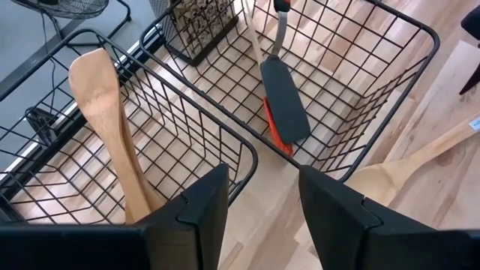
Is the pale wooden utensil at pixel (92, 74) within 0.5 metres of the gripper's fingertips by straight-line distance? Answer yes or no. Yes
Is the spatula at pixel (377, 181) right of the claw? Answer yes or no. Yes
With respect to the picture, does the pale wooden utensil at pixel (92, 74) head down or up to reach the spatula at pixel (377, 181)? Down
